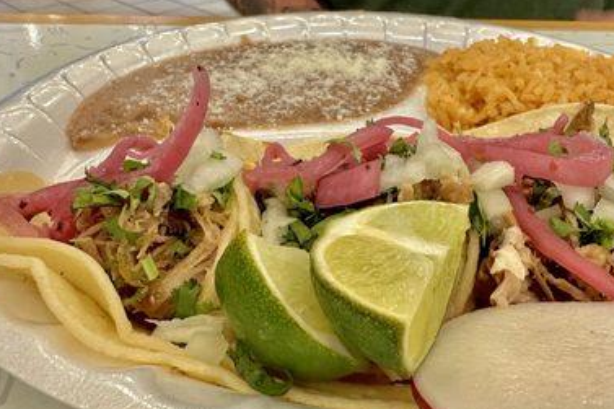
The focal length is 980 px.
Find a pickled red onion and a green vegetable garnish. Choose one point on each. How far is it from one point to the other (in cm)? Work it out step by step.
Pickled red onion: pixel (106, 171), depth ≈ 31.2 cm
Green vegetable garnish: pixel (259, 372), depth ≈ 25.6 cm
Gap across the image ≈ 7.5 cm
Depth gap = 31.2 − 25.6 = 5.6 cm
Straight-line distance = √(gap across the image² + depth gap²) = √(7.5² + 5.6²) = 9.4 cm
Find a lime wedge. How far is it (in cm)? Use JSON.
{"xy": [390, 277], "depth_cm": 25.1}
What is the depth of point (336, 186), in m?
0.297
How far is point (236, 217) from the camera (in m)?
0.299
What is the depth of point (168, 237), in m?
0.301
